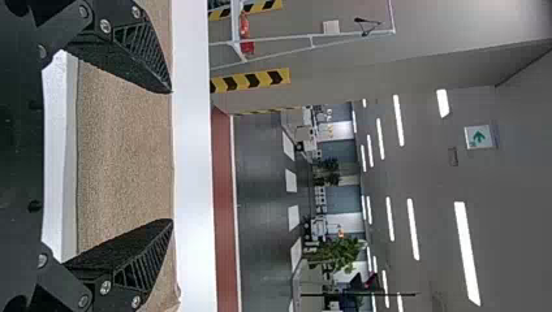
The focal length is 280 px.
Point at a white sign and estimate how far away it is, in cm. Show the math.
Location: (479, 139)
Edge pixels: (478, 126), (480, 147)
Apparent span = sqrt((480 - 478)^2 + (147 - 126)^2) = 21 px
Physical span: about 20.7 cm
Distance = focal length * physical span / apparent span = 280 * 20.7 / 21 = 276.0 cm
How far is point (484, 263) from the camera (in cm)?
323.1
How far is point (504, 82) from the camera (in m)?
2.578
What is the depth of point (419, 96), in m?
4.912
